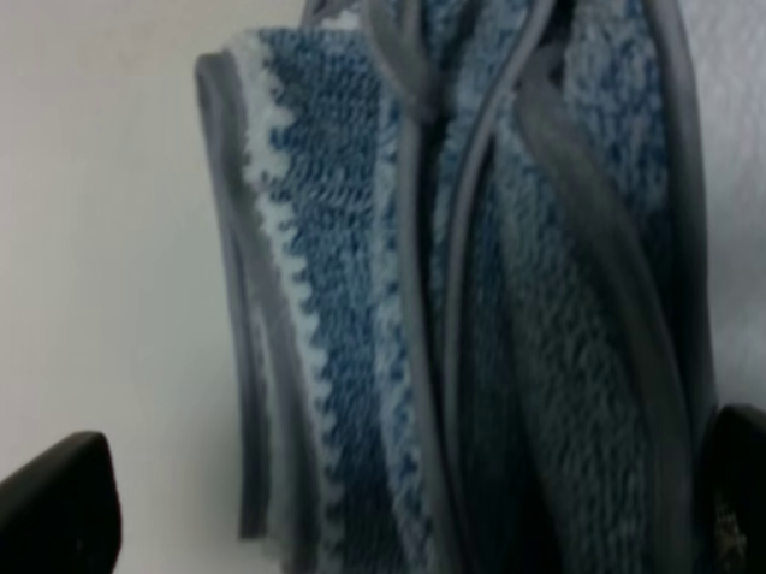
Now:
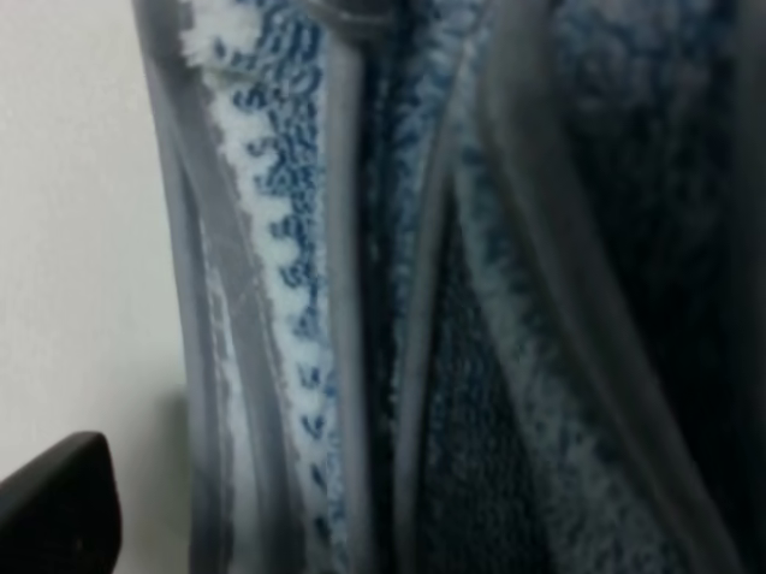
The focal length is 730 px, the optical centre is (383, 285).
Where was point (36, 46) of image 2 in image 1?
[130, 165]
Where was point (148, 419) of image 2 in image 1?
[205, 420]
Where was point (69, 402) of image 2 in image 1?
[149, 410]
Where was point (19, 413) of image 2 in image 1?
[115, 419]
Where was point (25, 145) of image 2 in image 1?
[122, 231]
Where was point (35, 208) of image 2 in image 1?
[128, 274]
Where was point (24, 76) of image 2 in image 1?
[122, 185]
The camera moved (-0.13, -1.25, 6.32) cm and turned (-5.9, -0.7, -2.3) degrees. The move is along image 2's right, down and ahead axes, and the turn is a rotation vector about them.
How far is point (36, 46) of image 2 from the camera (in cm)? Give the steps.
Same point in image 1: (130, 165)
Lens distortion: small
Without the rotation = (130, 165) rotated by (5.9, 0.7, 2.3) degrees = (141, 77)
Parallax in x = 141 − 36 = 105 px
Pixels from centre = 141 − 383 = -242 px
Depth = (focal length × move right − pixels from centre × move ahead) / parallax = (730 × (-0.13) − (-242) × 6.32) / 105 = (-94.9 − (-1529.44)) / 105 = 1434.54 / 105 = 13.7 cm
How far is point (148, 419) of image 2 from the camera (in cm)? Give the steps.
Same point in image 1: (205, 420)
Lens distortion: small
Without the rotation = (205, 420) rotated by (5.9, 0.7, 2.3) degrees = (213, 336)
Parallax in y = 336 − 419 = -83 px
Pixels from centre = 336 − 285 = 51 px
Depth = (focal length × move down − pixels from centre × move ahead) / parallax = (730 × (-1.25) − 51 × 6.32) / (-83) = (-912.5 − 322.32) / (-83) = -1234.82 / (-83) = 14.9 cm
